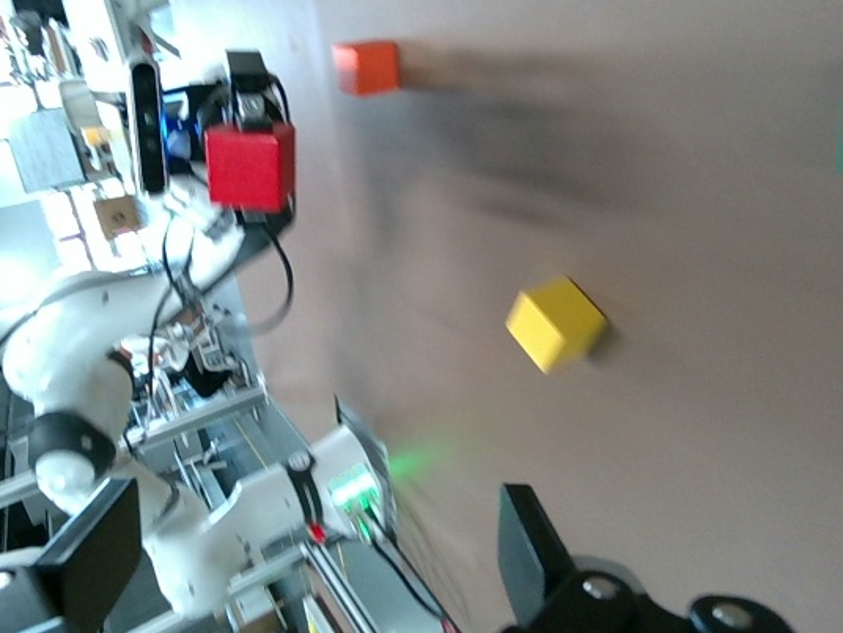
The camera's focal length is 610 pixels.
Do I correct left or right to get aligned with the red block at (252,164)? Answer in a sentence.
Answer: Horizontally, the red block at (252,164) is offset from the gripper to the left.
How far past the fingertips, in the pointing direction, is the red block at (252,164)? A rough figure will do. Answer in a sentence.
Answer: The approach-axis offset between the TCP and the red block at (252,164) is 13 inches.
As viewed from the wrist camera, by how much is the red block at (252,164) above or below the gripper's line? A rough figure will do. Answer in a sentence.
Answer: On the wrist cam picture, the red block at (252,164) is away from where the fingers aim, vertically, by 4 inches up.
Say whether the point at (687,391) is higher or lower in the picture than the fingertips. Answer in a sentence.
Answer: The point at (687,391) is higher in the picture.
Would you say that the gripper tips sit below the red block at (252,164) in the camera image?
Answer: Yes.
